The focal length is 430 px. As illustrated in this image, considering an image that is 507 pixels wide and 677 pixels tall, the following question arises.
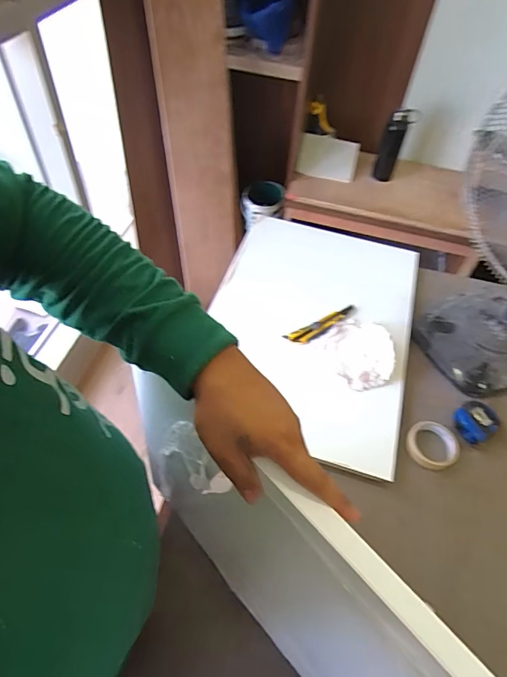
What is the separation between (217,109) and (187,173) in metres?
0.215

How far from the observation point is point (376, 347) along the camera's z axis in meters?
0.891

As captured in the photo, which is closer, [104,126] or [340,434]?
[340,434]

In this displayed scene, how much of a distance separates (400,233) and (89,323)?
57.20 inches

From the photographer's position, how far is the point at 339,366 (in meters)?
0.891

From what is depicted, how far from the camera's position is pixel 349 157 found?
1.679 meters

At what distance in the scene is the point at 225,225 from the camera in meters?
1.607

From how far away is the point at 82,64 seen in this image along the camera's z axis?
129.5 cm

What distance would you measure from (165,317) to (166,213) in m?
1.296

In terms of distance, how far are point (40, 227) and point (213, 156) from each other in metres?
1.189

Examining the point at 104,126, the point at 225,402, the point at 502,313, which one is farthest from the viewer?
the point at 104,126

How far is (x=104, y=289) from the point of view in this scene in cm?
36.4

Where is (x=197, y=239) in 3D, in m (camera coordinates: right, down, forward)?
(-0.205, -0.361, 1.571)

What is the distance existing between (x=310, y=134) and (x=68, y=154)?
0.957 meters

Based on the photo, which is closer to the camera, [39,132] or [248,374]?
[248,374]

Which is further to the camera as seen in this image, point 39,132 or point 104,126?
point 104,126

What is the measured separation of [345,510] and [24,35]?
4.047ft

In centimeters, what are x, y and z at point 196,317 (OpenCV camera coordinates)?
(-4.7, -1.8, 35.4)

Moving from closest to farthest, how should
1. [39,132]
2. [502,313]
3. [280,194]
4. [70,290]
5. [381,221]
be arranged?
[70,290], [502,313], [39,132], [381,221], [280,194]

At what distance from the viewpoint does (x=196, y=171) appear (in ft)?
4.713

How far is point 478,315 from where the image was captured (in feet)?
3.137

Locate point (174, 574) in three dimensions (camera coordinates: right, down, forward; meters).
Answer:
(-0.123, 0.367, 0.668)

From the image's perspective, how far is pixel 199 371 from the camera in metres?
0.339
